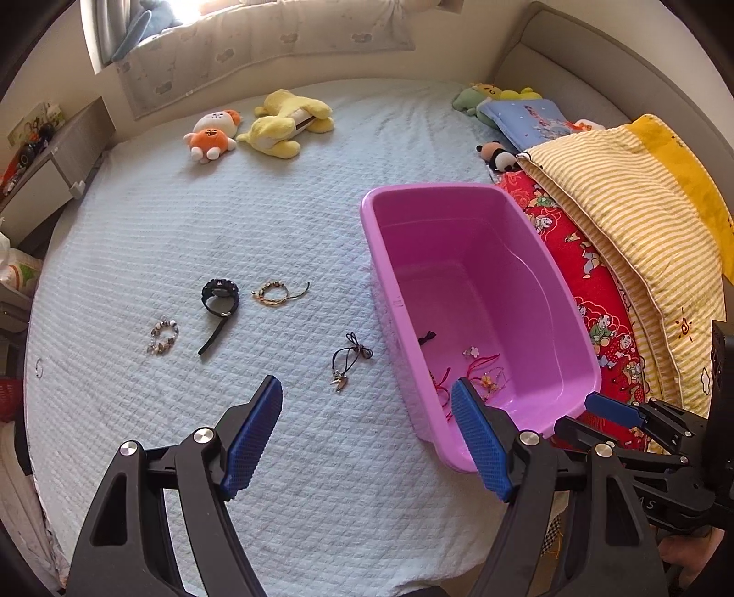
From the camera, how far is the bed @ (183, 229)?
20 inches.
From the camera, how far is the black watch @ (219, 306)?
18 inches.
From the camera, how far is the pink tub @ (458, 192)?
15 inches.
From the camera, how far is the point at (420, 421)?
13 inches.
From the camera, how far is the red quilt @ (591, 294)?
13 inches.
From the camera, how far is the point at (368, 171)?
24 inches.
